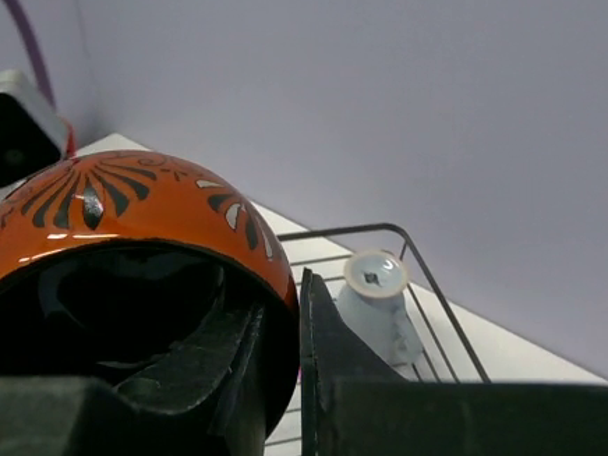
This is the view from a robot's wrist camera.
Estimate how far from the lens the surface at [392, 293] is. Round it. 0.54 m.
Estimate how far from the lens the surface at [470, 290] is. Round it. 0.66 m.
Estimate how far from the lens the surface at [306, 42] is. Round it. 0.62 m.
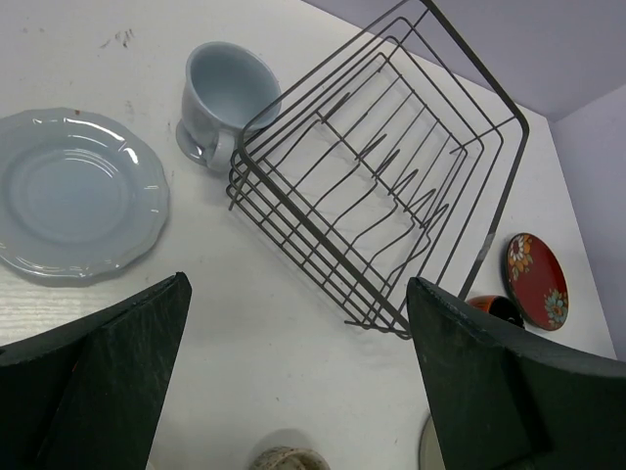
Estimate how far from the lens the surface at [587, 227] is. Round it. 0.80 m.
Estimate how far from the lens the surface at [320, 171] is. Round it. 0.47 m.
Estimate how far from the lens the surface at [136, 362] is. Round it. 0.11 m.
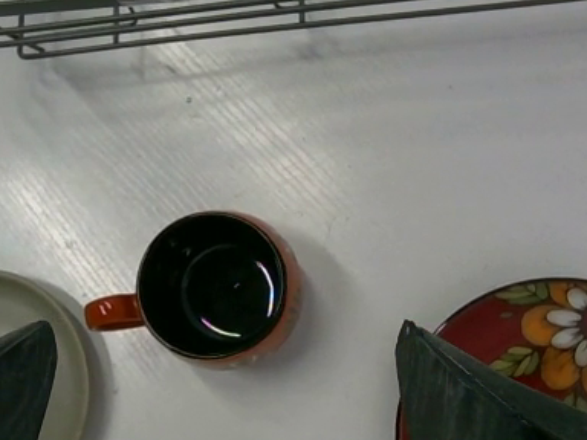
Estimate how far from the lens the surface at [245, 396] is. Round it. 0.33 m.
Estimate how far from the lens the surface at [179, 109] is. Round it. 0.37 m.
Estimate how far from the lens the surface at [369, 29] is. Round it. 0.36 m.
